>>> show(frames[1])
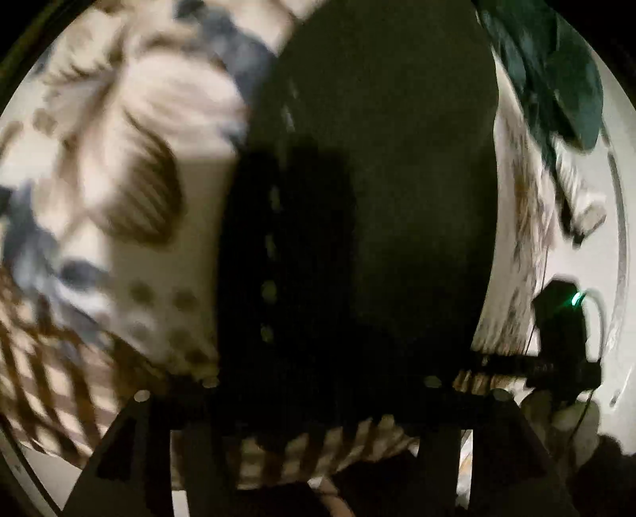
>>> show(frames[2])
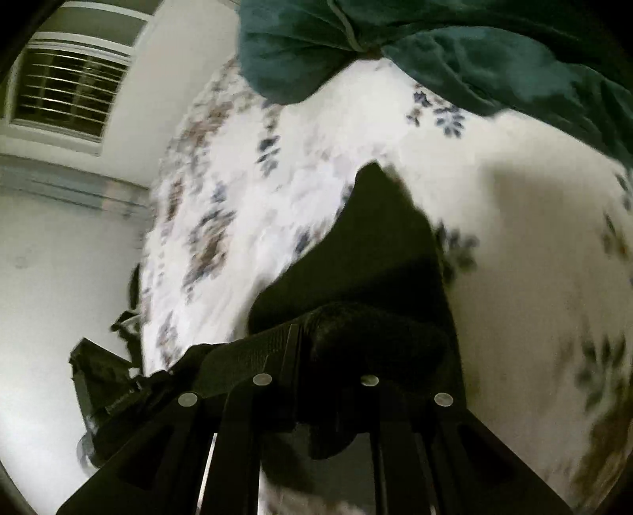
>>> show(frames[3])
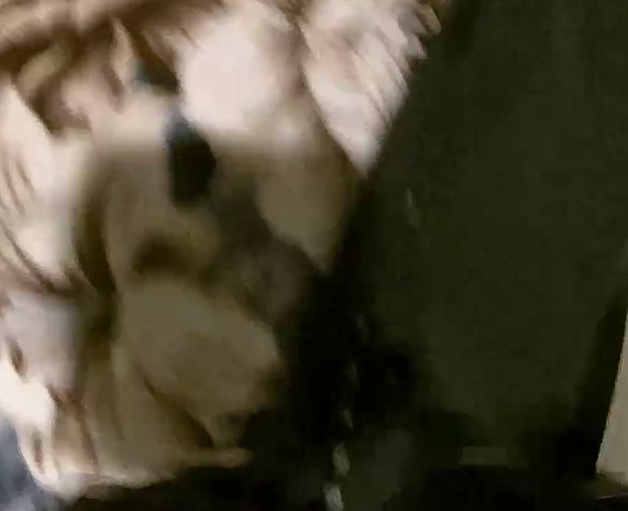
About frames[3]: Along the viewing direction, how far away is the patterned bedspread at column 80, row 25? 130 mm.
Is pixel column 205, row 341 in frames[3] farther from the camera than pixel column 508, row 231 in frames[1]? No.
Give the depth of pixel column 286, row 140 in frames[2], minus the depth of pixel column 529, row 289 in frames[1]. -54 mm.
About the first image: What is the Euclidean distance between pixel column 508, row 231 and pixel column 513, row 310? 142 mm.
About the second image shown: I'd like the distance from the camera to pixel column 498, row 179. 134 mm.
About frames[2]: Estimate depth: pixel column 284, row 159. 287 mm.
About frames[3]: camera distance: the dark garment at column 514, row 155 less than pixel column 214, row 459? No.
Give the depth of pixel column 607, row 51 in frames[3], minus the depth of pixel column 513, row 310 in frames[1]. -41 mm.
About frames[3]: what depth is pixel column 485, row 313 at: 200 mm.
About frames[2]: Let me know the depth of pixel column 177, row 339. 424 mm.
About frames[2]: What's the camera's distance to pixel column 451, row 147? 159 mm.
